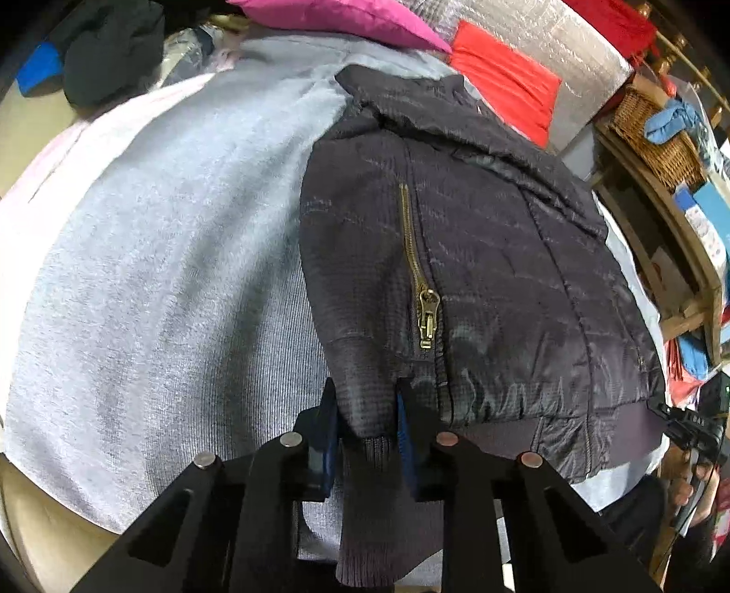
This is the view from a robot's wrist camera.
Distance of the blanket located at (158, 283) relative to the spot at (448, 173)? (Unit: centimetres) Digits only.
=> 25.6
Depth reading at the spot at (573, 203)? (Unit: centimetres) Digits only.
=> 31.7
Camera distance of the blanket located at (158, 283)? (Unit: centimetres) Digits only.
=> 12.5
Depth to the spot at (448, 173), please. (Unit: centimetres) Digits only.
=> 24.8
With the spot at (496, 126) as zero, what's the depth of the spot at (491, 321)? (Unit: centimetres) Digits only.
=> -14.6
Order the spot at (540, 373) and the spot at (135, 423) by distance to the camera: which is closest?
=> spot at (135, 423)
